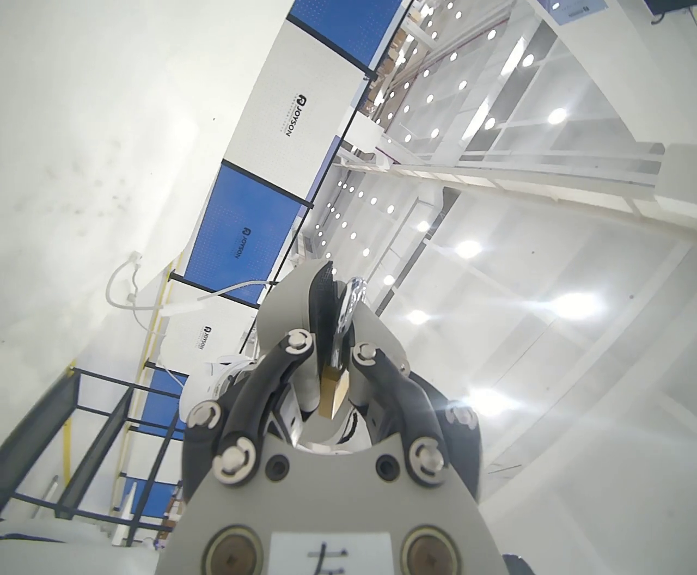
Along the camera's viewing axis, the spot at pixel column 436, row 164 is 5.57 metres out.
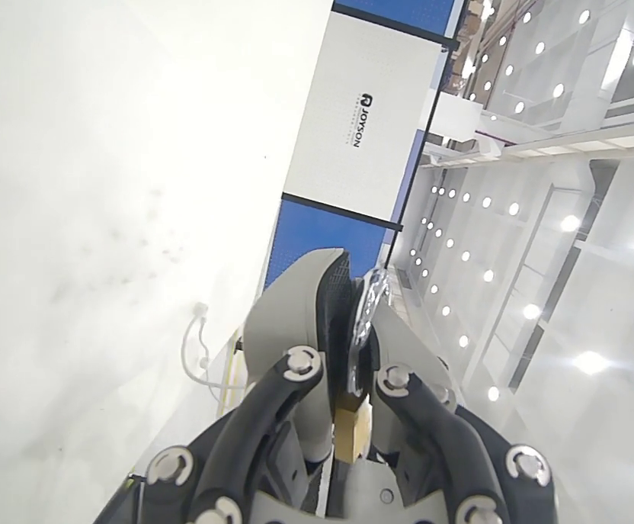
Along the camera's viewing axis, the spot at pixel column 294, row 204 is 3.08 metres out.
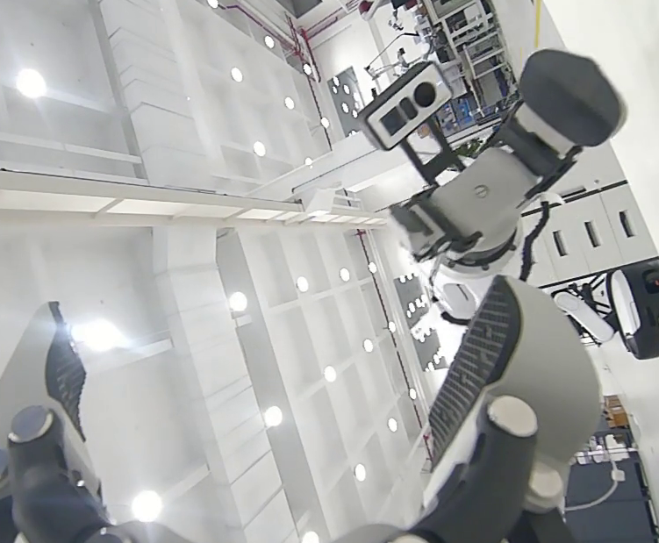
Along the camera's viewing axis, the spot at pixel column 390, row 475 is 6.25 metres out.
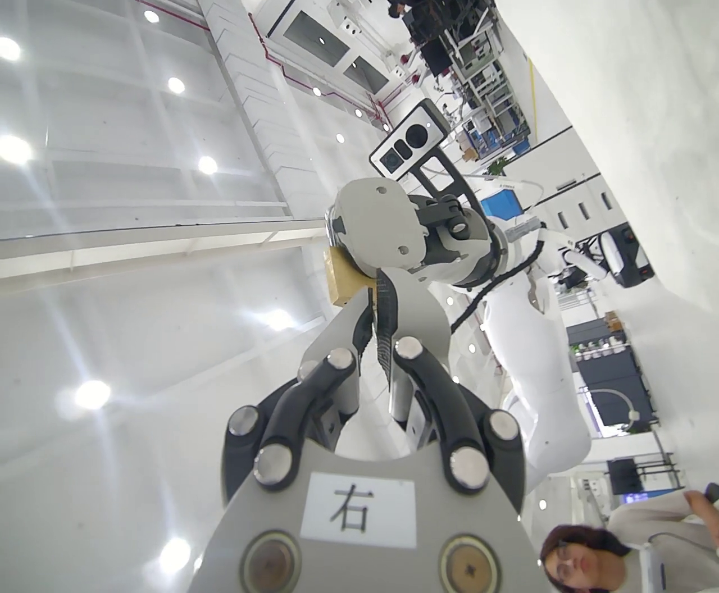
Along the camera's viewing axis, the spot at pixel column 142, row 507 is 1.99 metres out.
